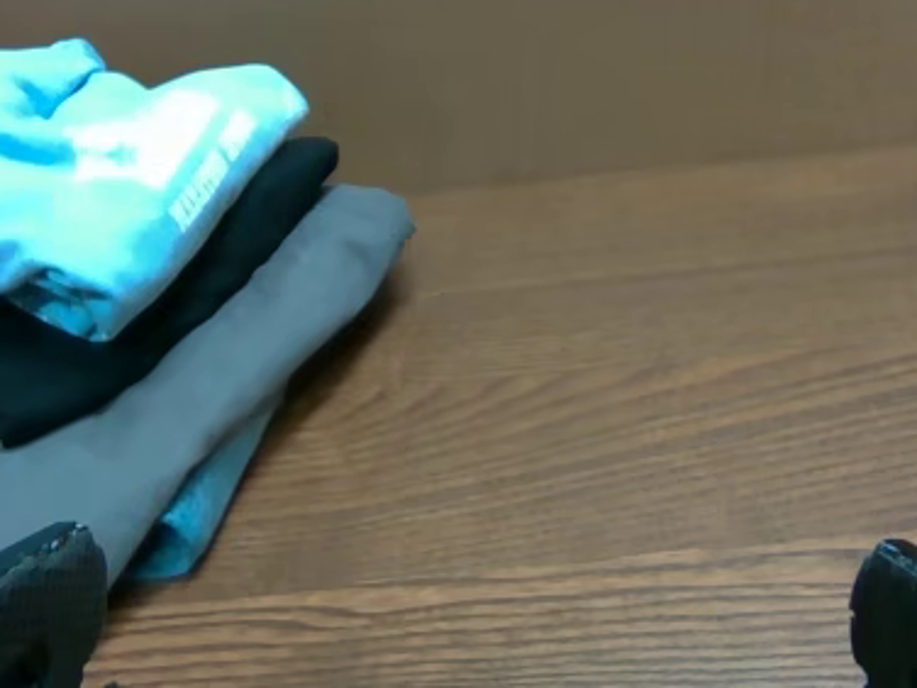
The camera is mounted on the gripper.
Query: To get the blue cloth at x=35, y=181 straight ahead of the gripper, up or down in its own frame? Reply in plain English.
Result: In the end effector's frame, pointing straight at the blue cloth at x=35, y=181 requires the gripper to move down.
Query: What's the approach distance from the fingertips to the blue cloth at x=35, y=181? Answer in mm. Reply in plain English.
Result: The forward distance from the fingertips along the tool axis to the blue cloth at x=35, y=181 is 239 millimeters.
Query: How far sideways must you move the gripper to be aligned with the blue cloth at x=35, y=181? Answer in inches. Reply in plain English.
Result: The left-right offset of the blue cloth at x=35, y=181 with respect to the end effector is 7.3 inches to the left.
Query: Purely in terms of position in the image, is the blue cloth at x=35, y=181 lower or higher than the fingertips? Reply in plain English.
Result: The blue cloth at x=35, y=181 is higher in the image.
